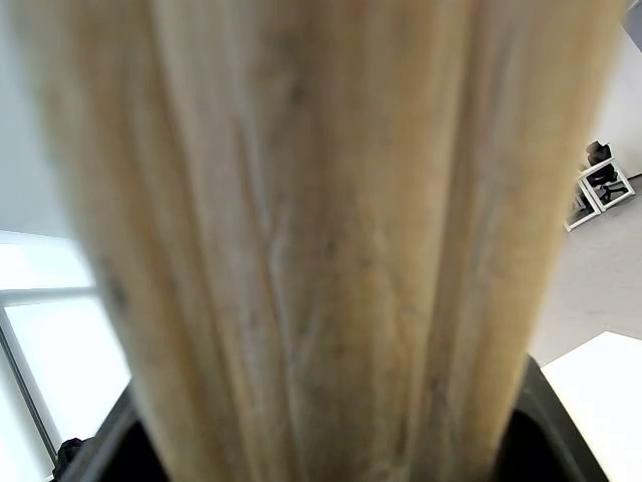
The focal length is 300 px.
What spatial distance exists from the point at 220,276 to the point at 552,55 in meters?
0.055

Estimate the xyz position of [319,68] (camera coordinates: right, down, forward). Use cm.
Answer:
(-0.1, -2.4, 3.9)

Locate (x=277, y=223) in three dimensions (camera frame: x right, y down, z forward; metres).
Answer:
(-0.008, -0.005, 0.044)

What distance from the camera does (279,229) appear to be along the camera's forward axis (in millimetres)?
44

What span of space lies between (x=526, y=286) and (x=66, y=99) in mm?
70

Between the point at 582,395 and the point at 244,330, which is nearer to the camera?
the point at 244,330

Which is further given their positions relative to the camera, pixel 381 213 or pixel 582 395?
pixel 582 395

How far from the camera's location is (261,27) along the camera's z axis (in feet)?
0.122

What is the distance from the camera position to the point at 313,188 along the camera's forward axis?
43mm

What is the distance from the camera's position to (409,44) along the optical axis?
0.039m

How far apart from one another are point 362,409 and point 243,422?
0.83 inches

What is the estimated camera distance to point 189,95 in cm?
4.0

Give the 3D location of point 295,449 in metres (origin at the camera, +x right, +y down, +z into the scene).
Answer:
(-0.007, 0.035, 0.056)

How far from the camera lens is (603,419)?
48.7cm

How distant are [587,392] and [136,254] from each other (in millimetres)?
767

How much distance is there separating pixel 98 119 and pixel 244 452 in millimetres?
58

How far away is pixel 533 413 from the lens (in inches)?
2.05

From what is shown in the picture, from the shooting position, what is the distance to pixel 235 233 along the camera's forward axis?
4.5 centimetres

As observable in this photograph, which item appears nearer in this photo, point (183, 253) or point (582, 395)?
point (183, 253)

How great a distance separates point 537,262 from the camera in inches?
1.85
